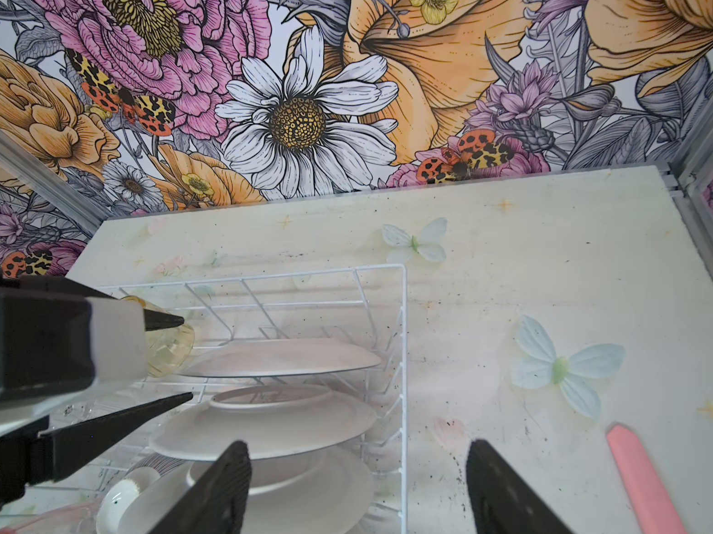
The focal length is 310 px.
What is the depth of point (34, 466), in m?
0.144
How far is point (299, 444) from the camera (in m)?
0.209
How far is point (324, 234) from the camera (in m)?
0.534
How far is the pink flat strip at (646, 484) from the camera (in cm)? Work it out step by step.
Real size ≈ 3.2 cm
Opposite edges: (627, 494), (660, 478)
Apparent size = √((660 - 627)² + (494 - 478)²) = 37 px
Depth = focal length · real size / apparent size = 310 · 3.2 / 37 = 26.8 cm
